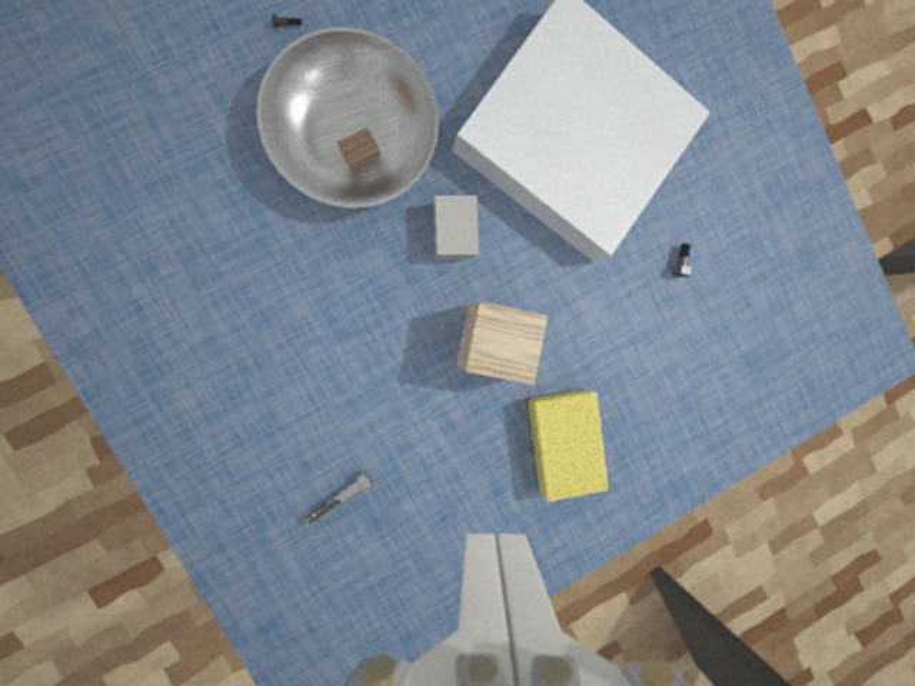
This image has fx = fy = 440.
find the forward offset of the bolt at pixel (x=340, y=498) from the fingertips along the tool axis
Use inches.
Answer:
Approximately 10.6 in
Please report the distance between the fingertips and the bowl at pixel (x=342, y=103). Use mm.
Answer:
Approximately 403 mm
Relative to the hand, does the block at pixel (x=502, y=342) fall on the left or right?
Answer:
Right
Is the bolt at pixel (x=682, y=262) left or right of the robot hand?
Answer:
Right
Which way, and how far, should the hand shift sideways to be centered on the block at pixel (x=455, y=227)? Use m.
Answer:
Left 0.011 m
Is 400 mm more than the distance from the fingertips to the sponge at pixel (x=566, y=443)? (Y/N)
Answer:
Y
